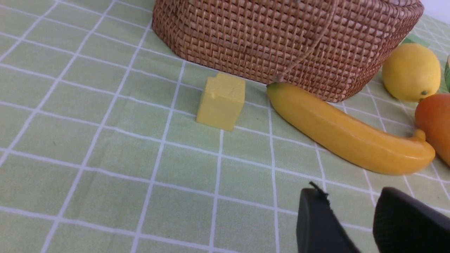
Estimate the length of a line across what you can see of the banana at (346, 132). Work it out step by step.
Physical size ≈ 15.6 cm
Edge pixels: (273, 107), (430, 162)
Size in the image = √((430 - 273)² + (162 - 107)²) = 166 px
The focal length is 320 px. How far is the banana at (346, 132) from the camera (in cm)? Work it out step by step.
Distance from the camera = focal length × physical size / size in the image = 320 × 15.6 / 166 = 30.1 cm
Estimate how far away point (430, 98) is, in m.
0.36
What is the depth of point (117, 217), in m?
0.20
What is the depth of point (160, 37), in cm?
34.7
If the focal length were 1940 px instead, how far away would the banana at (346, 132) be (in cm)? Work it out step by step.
Distance from the camera = focal length × physical size / size in the image = 1940 × 15.6 / 166 = 182.3 cm
